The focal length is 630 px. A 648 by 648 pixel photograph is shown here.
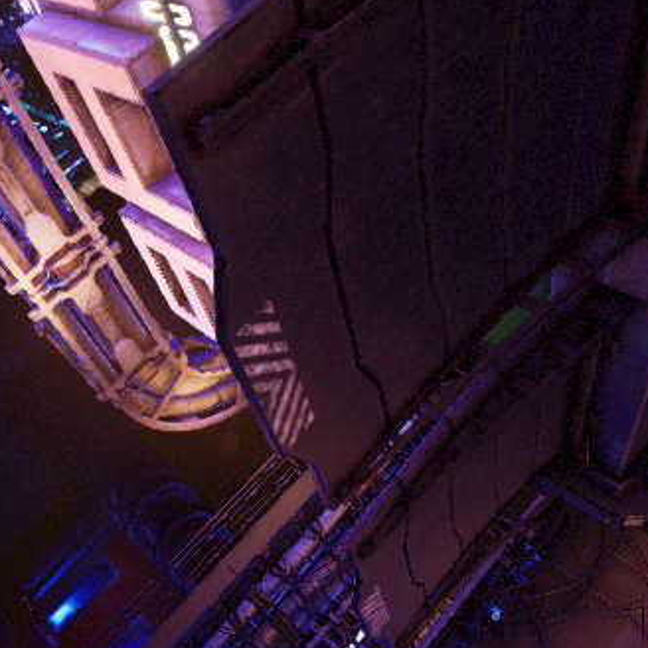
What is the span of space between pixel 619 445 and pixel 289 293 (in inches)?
310

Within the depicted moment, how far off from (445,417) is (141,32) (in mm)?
6468

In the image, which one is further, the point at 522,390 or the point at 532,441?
the point at 532,441

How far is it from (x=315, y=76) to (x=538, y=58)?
86.8 inches

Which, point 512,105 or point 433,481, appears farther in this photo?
point 433,481

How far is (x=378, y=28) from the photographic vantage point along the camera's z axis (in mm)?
3324

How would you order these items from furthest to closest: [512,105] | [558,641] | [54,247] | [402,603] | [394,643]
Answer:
1. [558,641]
2. [54,247]
3. [394,643]
4. [402,603]
5. [512,105]

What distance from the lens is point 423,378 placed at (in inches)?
229

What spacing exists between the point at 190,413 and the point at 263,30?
67.7ft

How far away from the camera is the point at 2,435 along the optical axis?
68.4m

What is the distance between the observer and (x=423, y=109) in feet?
13.1

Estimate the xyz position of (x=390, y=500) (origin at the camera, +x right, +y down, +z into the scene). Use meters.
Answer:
(0.60, 1.76, 6.54)

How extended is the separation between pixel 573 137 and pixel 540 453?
5.68 meters

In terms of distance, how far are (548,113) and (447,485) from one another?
434cm

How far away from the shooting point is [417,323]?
522cm

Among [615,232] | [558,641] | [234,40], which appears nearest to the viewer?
[234,40]

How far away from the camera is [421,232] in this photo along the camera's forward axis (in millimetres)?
4610

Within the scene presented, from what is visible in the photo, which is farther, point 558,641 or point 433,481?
point 558,641

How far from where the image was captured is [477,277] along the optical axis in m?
5.67

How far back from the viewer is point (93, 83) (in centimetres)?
908

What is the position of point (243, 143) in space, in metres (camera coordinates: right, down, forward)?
(-0.38, -0.83, 2.90)

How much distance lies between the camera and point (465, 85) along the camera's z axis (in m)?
4.18

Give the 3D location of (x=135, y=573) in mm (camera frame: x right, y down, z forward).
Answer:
(-20707, 27304, 66303)
